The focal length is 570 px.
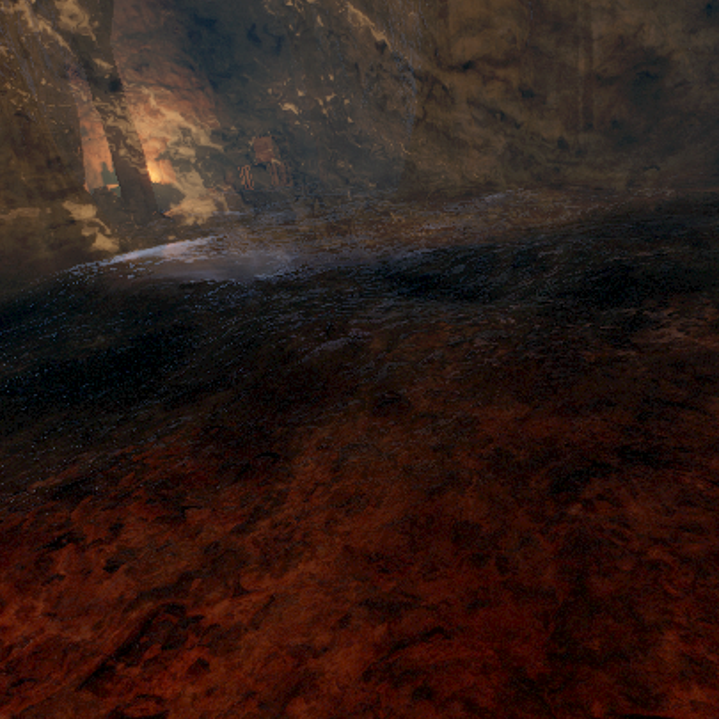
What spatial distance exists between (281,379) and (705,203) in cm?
443

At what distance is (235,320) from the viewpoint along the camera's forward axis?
345 centimetres

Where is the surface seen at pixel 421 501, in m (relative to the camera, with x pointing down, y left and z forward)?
(0.37, -0.17, 1.48)

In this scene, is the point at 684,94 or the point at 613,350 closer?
the point at 613,350

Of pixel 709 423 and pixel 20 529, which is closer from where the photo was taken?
pixel 709 423

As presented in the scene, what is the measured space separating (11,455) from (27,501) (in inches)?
24.9

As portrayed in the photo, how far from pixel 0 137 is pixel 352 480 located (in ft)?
22.0

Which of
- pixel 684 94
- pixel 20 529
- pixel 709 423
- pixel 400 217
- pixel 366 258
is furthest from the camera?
pixel 684 94

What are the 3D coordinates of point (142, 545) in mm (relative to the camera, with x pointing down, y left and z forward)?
(493, 561, 1553)

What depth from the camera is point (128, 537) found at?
5.19 ft

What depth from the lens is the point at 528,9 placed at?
23.9 feet

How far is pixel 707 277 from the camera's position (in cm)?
258

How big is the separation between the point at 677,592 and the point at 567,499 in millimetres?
343

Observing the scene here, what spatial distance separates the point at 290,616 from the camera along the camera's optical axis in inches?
48.4

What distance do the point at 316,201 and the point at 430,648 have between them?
31.3 feet

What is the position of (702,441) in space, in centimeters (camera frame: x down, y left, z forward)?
(23, -97, 151)

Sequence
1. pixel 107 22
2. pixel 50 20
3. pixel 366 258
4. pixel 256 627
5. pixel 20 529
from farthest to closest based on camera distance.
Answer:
pixel 107 22 → pixel 50 20 → pixel 366 258 → pixel 20 529 → pixel 256 627

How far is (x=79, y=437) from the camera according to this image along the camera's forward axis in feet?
8.09

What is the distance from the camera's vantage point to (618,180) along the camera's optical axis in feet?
24.0

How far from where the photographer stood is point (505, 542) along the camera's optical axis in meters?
1.30

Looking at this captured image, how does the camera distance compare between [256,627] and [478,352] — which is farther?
[478,352]

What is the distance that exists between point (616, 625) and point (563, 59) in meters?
8.34

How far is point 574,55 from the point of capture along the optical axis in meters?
7.54
